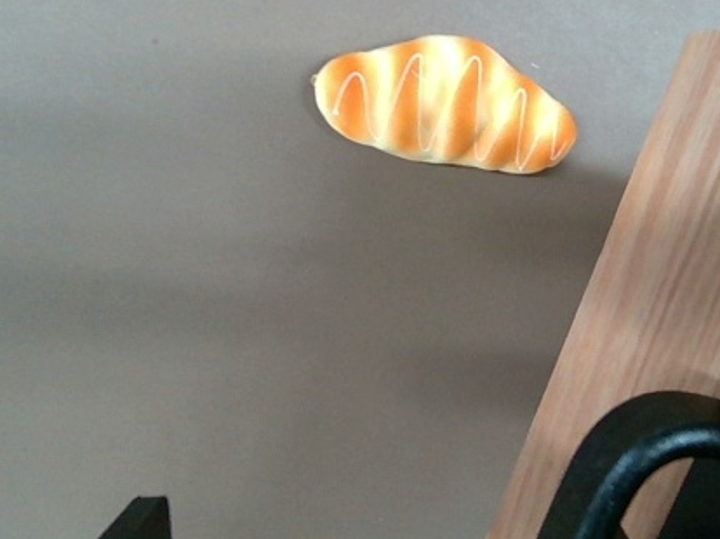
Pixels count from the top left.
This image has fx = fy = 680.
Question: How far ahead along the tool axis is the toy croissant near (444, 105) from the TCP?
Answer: approx. 17.5 cm

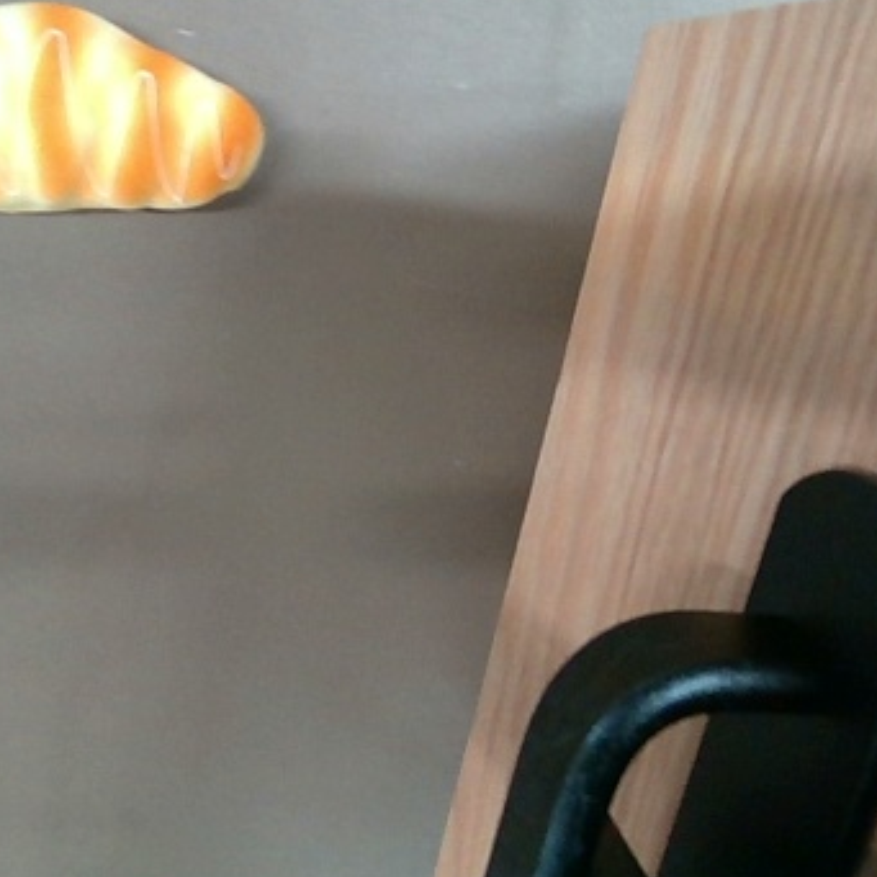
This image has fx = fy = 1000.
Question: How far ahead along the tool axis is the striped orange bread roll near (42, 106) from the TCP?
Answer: approx. 15.6 cm

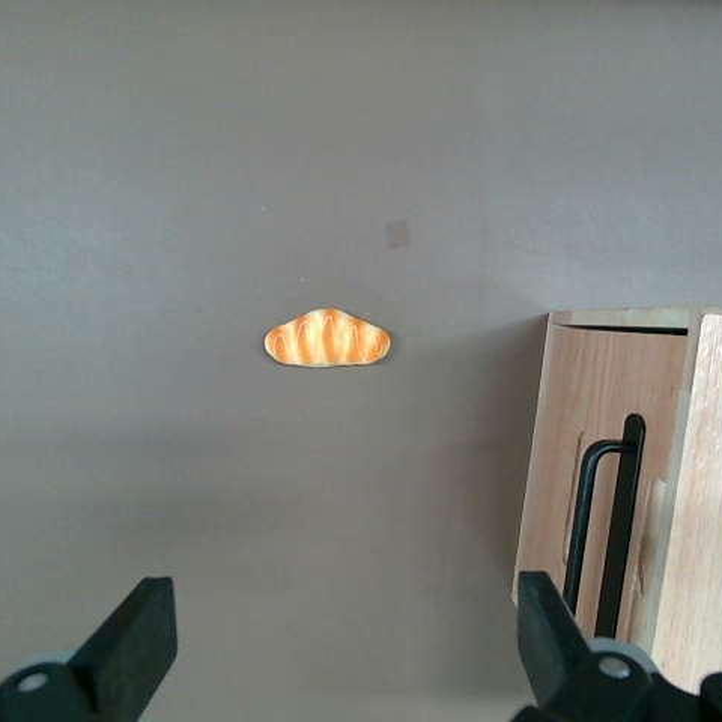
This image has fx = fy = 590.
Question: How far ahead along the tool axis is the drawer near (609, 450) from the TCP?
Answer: approx. 23.4 cm

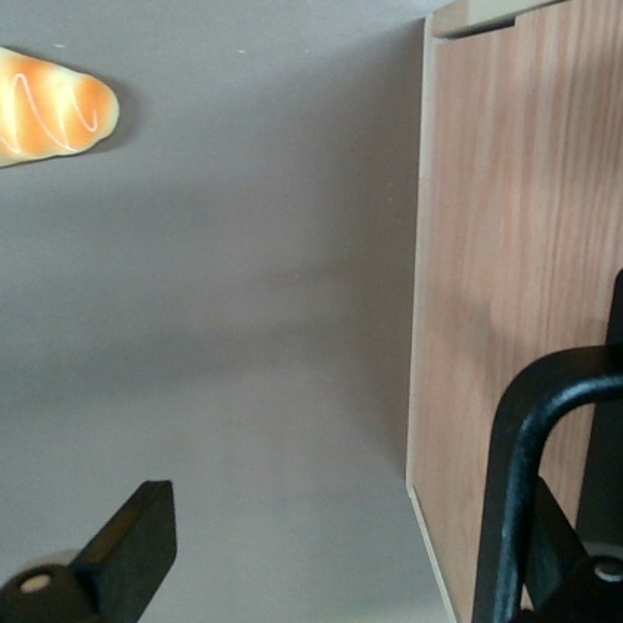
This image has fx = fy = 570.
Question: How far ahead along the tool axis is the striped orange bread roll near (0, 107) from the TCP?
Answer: approx. 14.5 cm

